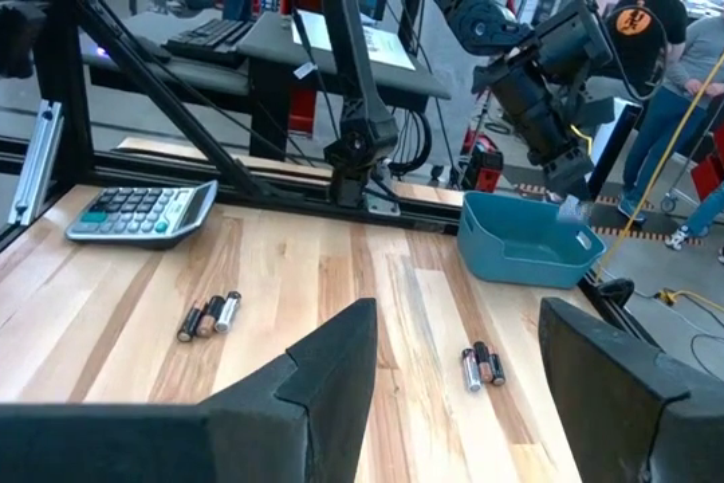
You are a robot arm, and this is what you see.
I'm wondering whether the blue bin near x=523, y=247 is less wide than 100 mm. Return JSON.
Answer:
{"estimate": false}
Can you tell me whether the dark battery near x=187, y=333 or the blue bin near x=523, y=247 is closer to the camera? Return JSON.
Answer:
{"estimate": "dark battery"}
